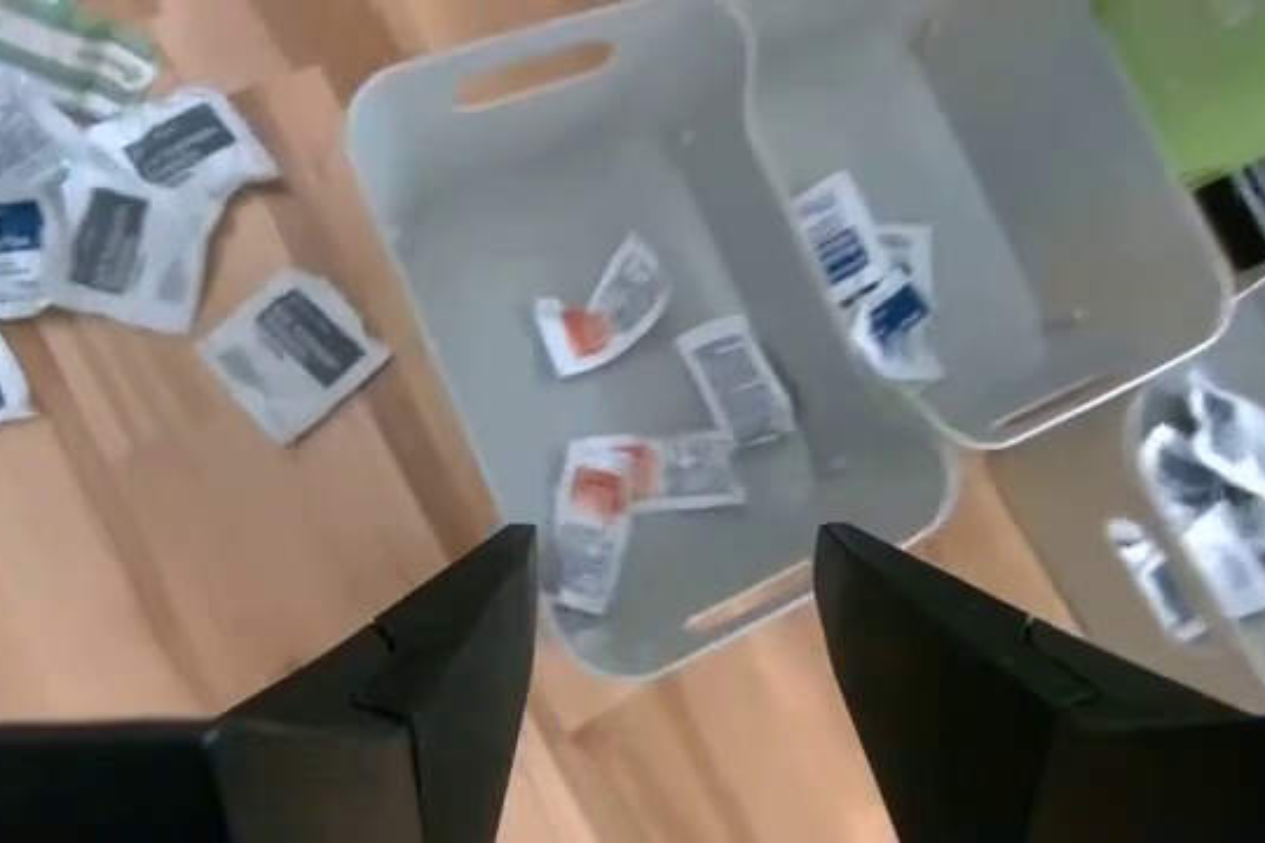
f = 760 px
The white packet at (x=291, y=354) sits 28 cm from the camera.
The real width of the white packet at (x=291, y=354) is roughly 5 cm.
